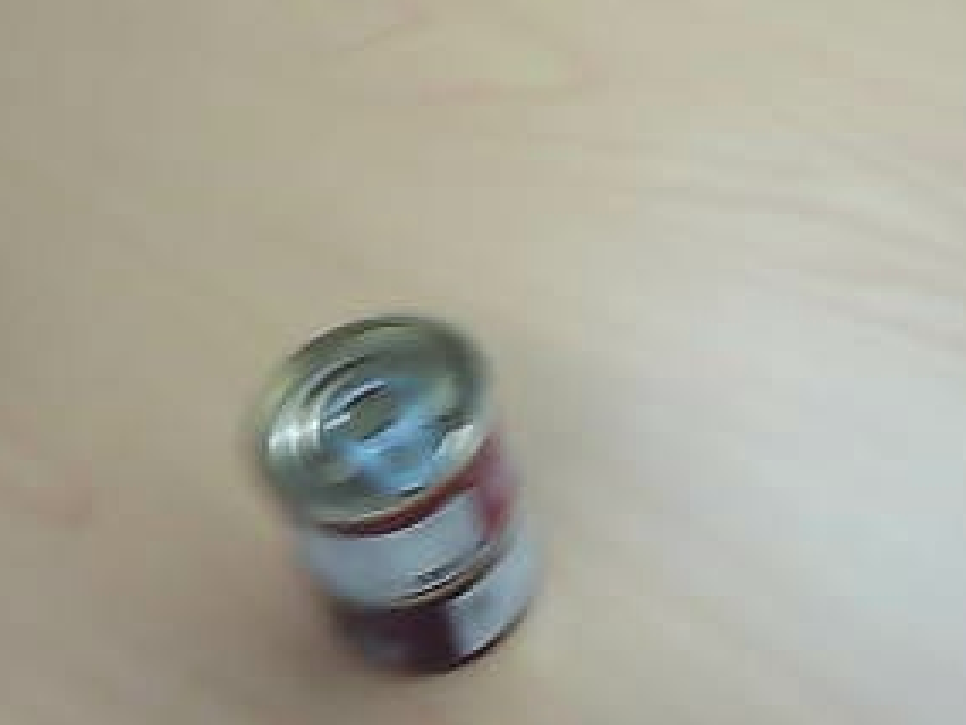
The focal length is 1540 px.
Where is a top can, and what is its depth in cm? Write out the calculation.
Position in the image: (375, 416)
Endpoints: (281, 496), (464, 338)
Size in the image = sqrt((464 - 281)^2 + (496 - 338)^2) = 242 px
Physical size: about 5.3 cm
Depth = focal length * physical size / size in the image = 1540 * 5.3 / 242 = 33.7 cm
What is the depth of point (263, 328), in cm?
45.9
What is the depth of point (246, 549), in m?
0.407
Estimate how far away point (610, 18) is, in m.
0.546
